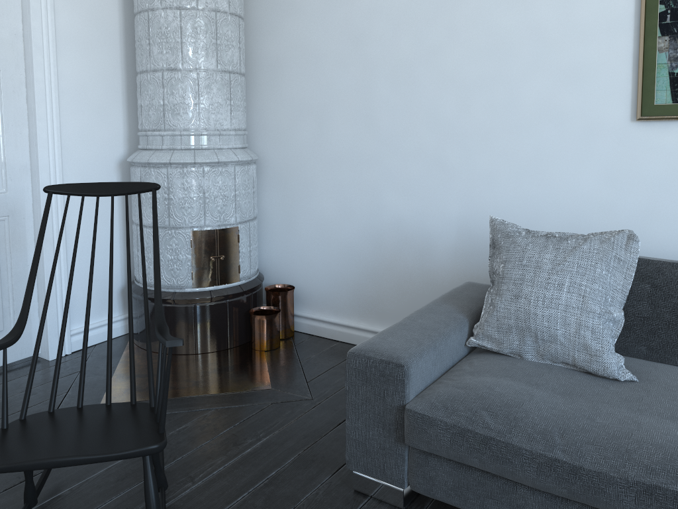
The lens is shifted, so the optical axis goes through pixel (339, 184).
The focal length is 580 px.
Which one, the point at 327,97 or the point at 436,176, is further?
the point at 327,97

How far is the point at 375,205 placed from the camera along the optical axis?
311 cm

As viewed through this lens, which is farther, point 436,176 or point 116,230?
point 116,230

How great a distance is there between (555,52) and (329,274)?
1670 mm

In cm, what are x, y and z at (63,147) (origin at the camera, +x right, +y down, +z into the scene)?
(-146, -20, 308)

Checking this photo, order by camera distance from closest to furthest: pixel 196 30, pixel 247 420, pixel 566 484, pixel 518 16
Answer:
pixel 566 484
pixel 247 420
pixel 518 16
pixel 196 30

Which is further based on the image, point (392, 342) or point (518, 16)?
point (518, 16)

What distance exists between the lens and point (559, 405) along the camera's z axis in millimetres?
1702

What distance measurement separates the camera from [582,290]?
194cm

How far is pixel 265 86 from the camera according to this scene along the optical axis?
347 centimetres

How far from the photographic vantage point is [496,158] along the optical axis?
273 cm

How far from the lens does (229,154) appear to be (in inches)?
124

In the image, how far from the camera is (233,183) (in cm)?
317

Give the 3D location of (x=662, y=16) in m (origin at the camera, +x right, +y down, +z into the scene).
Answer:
(1.28, -0.67, 2.31)

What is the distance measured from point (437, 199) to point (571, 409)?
1.37m

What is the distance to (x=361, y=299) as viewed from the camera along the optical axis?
10.5 feet

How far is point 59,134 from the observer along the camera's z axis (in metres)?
3.03

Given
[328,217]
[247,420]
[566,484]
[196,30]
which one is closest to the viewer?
[566,484]

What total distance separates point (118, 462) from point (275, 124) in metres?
1.96

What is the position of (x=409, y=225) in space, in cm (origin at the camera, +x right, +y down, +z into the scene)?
(36, 21, 301)

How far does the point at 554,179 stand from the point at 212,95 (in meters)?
1.77

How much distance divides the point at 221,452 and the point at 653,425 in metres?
1.45

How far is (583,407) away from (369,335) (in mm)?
1602
